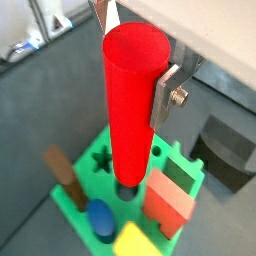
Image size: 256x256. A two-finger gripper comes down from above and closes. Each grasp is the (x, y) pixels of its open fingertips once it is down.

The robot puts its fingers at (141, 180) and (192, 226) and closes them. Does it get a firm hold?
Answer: Yes

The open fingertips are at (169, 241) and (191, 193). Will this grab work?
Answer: Yes

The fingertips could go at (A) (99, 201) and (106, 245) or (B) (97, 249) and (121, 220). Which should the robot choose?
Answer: B

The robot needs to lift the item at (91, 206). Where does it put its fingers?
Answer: [[89, 239], [114, 205]]

